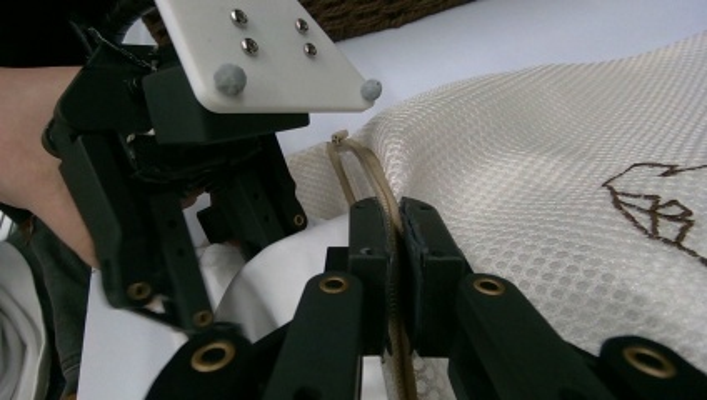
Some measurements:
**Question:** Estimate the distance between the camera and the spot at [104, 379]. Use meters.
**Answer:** approximately 0.187 meters

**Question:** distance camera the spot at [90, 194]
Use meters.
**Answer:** approximately 0.106 meters

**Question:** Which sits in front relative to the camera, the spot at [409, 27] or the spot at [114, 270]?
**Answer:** the spot at [114, 270]

